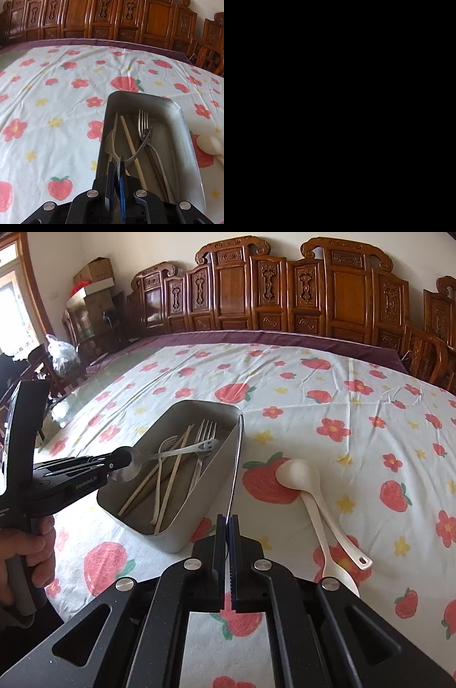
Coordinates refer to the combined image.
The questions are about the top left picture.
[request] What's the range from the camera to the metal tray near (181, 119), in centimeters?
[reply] 20.4 centimeters
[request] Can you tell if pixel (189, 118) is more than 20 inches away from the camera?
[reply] no
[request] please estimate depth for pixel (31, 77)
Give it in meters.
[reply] 0.355 meters
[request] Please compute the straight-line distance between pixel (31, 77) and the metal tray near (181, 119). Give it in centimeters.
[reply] 39.6 centimeters
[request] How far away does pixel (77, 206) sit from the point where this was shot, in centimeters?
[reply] 6.2 centimeters
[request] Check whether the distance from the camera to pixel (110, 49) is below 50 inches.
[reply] yes
